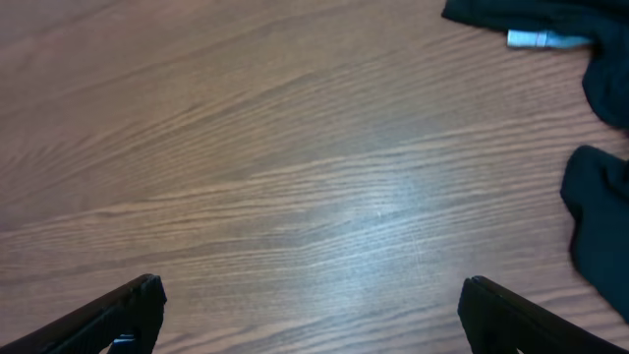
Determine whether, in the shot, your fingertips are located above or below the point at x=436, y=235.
below
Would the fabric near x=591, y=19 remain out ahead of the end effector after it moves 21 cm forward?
yep
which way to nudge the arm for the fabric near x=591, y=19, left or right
right
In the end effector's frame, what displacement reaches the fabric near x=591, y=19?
right 26.5 cm, then up 8.1 cm, then forward 26.8 cm
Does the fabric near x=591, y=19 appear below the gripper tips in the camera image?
nope
